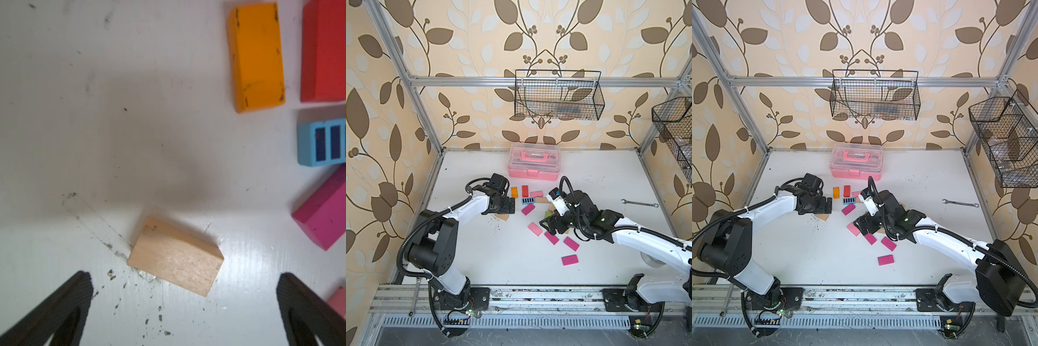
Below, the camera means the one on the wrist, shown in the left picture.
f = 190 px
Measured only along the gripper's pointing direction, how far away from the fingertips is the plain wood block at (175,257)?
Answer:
2.7 centimeters.
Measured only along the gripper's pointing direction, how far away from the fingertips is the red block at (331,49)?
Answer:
8.0 centimeters.
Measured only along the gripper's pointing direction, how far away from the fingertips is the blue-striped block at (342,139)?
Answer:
6.3 centimeters.
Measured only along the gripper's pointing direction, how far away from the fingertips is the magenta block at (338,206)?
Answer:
4.7 centimeters.
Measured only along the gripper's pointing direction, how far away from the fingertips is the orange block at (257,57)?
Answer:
7.3 centimeters.
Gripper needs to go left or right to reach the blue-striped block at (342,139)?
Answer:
Right.
